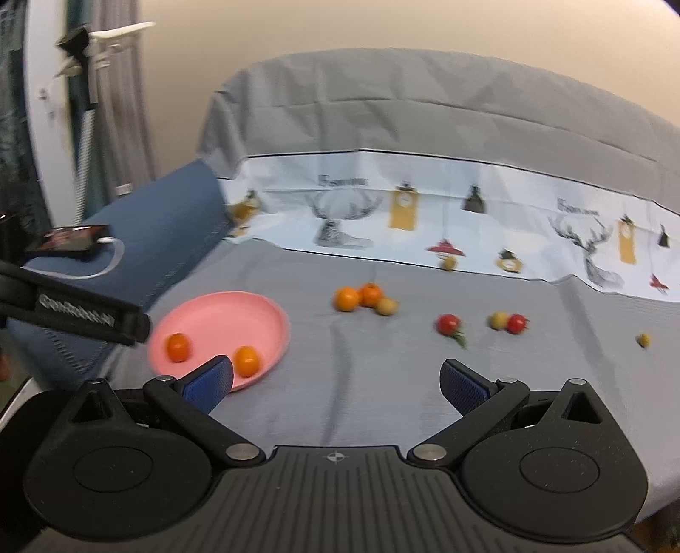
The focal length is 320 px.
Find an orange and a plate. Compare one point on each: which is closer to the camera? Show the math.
Orange: at (246, 360), depth ≈ 37.4 cm
Plate: at (220, 321), depth ≈ 46.4 cm
Comparison: 37.4 < 46.4
Closer to the camera: orange
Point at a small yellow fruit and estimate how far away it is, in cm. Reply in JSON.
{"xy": [386, 308], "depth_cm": 48.7}
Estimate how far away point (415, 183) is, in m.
0.705
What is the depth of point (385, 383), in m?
0.375
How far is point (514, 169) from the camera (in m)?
0.654
